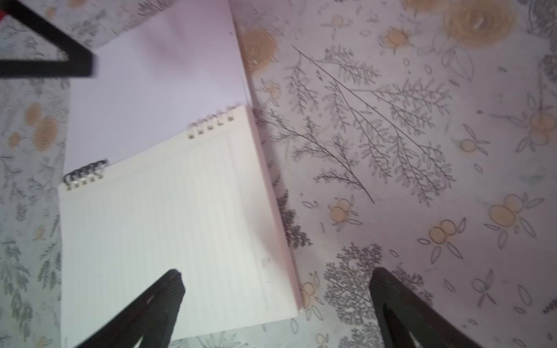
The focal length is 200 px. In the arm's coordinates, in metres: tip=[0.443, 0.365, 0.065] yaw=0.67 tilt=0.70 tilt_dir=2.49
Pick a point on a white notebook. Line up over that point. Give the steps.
White notebook: at (178, 208)
Spot straight below the gripper: (290, 259)
Offset right in the picture ≈ -0.099 m
Offset up in the picture ≈ 0.035 m
Picture right, in the arm's axes = (cos(yaw), sin(yaw)) = (cos(0.67), sin(0.67)) = (0.784, 0.621)
Picture up, in the arm's axes = (-sin(yaw), cos(yaw)) = (-0.621, 0.784)
Move = offset right * picture right + offset up * picture up = -0.099 * (0.784, 0.621) + 0.035 * (-0.621, 0.784) = (-0.099, -0.034) m
Target = tip + move = (0.443, 0.365) + (-0.099, -0.034) = (0.344, 0.331) m
Length of the move = sqrt((-0.099)^2 + (-0.034)^2) = 0.105 m
Lined up already (within 0.02 m)? 0.105 >= 0.02, so no
